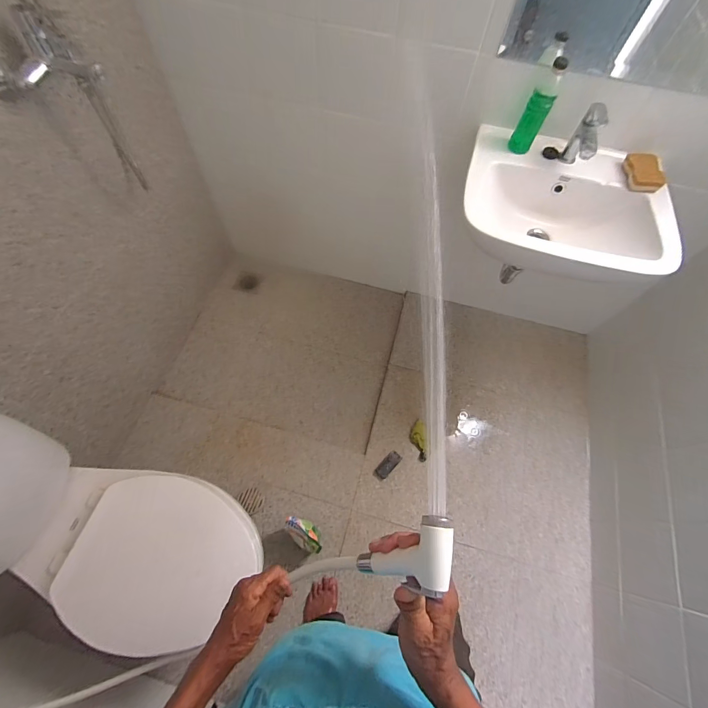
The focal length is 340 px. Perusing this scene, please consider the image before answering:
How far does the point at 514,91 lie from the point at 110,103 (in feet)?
3.455

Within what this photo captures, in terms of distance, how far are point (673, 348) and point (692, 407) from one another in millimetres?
235

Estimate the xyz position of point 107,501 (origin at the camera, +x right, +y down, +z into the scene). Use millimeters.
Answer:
(-590, 353, 822)

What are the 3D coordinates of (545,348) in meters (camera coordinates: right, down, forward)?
(0.886, -0.027, 1.583)

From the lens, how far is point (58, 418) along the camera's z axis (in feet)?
3.398

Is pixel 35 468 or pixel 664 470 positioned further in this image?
pixel 664 470

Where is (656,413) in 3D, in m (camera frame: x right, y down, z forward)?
(0.970, 0.190, 1.100)

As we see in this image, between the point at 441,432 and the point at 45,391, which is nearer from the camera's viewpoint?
the point at 441,432

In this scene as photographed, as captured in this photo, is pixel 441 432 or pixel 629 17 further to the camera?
pixel 629 17

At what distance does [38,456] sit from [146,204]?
802 millimetres

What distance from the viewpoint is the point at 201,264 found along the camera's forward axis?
1.560m

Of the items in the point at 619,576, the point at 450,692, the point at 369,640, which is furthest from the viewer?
the point at 619,576

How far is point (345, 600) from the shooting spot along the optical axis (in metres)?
1.109

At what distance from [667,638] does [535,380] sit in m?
0.878

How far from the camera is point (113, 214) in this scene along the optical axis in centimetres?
101.6

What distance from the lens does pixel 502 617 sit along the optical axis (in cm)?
111.8

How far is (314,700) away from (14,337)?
0.991 metres

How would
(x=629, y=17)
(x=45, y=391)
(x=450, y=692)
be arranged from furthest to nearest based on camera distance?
(x=629, y=17) > (x=45, y=391) > (x=450, y=692)

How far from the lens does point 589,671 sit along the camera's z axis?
1.046 metres

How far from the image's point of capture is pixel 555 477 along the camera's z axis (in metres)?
1.310

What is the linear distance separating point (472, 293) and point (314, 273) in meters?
0.775

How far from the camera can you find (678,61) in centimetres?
143.1

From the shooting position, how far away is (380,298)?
1.605m
